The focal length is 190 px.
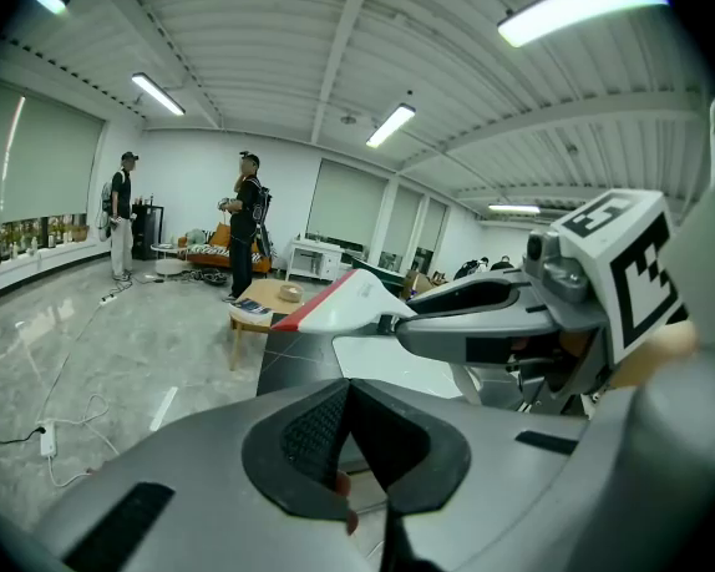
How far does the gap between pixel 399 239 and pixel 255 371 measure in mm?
4183

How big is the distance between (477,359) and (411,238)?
4854 millimetres

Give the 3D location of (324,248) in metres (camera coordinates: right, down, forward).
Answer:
(-0.599, -0.688, 3.357)

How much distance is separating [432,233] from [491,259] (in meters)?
1.88

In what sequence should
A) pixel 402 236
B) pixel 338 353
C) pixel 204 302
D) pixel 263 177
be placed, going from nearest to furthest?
pixel 338 353 → pixel 204 302 → pixel 263 177 → pixel 402 236

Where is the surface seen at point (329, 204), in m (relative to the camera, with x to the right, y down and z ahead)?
(-0.571, -1.700, 3.723)

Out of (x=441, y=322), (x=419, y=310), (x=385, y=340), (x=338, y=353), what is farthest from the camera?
(x=385, y=340)

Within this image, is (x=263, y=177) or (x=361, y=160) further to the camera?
(x=361, y=160)

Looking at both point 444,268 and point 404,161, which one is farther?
point 444,268

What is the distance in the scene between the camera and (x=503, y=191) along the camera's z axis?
120.74 inches

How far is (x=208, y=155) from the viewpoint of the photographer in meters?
2.58

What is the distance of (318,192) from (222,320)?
3056mm

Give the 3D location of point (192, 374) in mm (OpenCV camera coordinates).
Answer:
(-1102, 597, 923)

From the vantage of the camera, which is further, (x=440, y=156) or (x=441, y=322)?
(x=440, y=156)

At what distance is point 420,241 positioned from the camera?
15.452 feet

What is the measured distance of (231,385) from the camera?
992 millimetres

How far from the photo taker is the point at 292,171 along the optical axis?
324.3 cm

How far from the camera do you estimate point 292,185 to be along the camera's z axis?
10.895 feet

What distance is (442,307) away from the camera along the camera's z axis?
0.495ft

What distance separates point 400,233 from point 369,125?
8.361ft

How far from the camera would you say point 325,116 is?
2317 millimetres

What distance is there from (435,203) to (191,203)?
555.0 centimetres

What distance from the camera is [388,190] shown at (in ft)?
13.01
